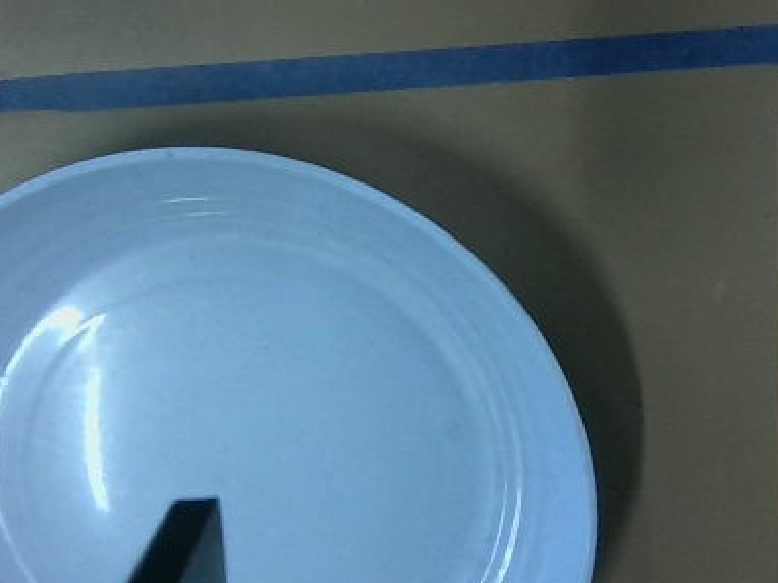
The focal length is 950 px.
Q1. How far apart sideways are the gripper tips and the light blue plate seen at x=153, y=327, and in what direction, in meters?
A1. left 0.088 meters

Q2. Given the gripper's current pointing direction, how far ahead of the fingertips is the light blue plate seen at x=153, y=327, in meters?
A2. 0.096 meters

